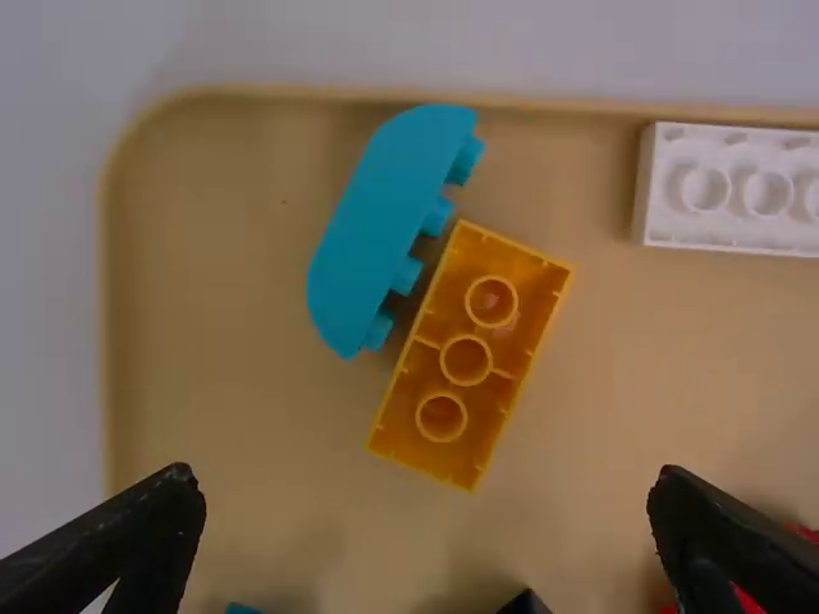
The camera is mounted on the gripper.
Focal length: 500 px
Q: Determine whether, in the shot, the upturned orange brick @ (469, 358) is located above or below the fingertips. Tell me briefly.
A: In the shot, the upturned orange brick @ (469, 358) is above the fingertips.
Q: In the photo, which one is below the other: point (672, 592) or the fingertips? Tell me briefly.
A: In the photo, point (672, 592) is below the fingertips.
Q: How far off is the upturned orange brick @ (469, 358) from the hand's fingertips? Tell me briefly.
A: Something like 4.4 cm.
